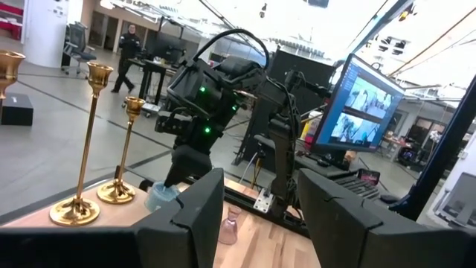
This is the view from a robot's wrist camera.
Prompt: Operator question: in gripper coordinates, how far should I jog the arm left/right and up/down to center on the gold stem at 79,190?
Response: Left 27 centimeters and down 16 centimeters.

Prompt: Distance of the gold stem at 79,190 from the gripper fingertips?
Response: 39 centimeters.

